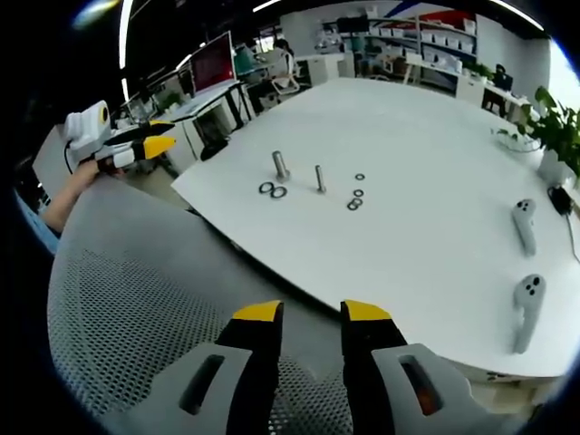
### Need depth of the spot at pixel column 347, row 202 from the camera. No need to be exact.
roughly 332 mm

### Find the distance between the spot at pixel column 213, row 238 and the camera. No need to be exact.
roughly 352 mm

### Estimate how far the spot at pixel column 213, row 238 lies from the spot at pixel column 347, row 202 in the physical scene. No need to be exact.
roughly 268 mm

### Which lies at the greater depth: the spot at pixel column 446, row 329 or the spot at pixel column 250, row 178?
the spot at pixel column 250, row 178

### The spot at pixel column 333, row 130 is how far from the camera? No need to be exact.
roughly 509 mm

### Which object lies further away from the lens, the spot at pixel column 242, row 129 or the spot at pixel column 265, row 185?
the spot at pixel column 242, row 129

